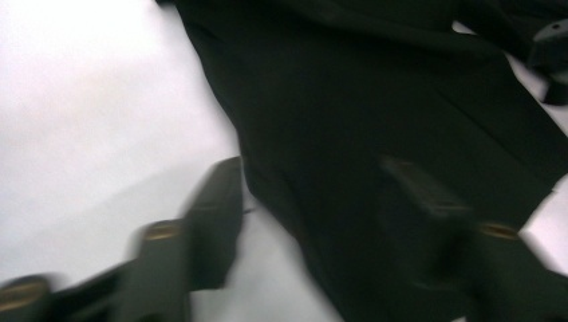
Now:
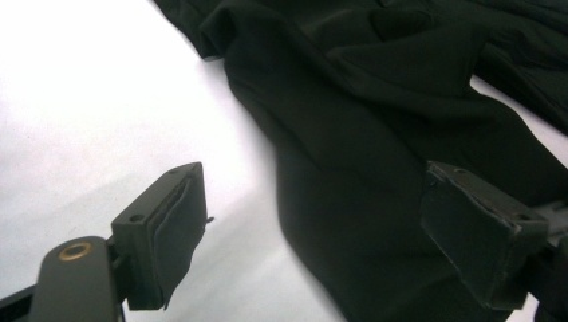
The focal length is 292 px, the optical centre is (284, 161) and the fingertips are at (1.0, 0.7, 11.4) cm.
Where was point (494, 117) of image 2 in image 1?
[483, 57]
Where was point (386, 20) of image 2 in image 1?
out of view
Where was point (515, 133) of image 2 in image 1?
[502, 77]
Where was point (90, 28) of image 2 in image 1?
out of view
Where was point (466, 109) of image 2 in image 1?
[451, 45]
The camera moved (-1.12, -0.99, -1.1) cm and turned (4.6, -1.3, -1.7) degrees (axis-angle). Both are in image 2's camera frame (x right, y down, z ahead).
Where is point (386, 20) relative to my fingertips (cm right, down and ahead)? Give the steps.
Match in image 1: out of view, so can't triangulate
Depth by eye ~ 21.4 cm
Right of the camera = (x - centre x) * depth / focal length = (386 - 284) * 21.4 / 292 = 7.5 cm
Down from the camera = (y - centre y) * depth / focal length = (20 - 161) * 21.4 / 292 = -10.3 cm
From the fingertips = (right, down, depth) - fingertips = (7.5, -10.3, 21.4) - (1.0, 0.7, 11.4) = (6.5, -11.0, 10.0) cm
Would the fingertips close on that exact spot? no
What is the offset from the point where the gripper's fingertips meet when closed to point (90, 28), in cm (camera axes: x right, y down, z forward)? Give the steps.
Match in image 1: out of view, so can't triangulate
Depth by eye ~ 16.9 cm
Right of the camera ~ -11.4 cm
Down from the camera ~ -7.8 cm
From the fingertips = (right, down, depth) - fingertips = (-11.4, -7.8, 16.9) - (1.0, 0.7, 11.4) = (-12.4, -8.5, 5.5) cm
Would the fingertips close on that exact spot? no
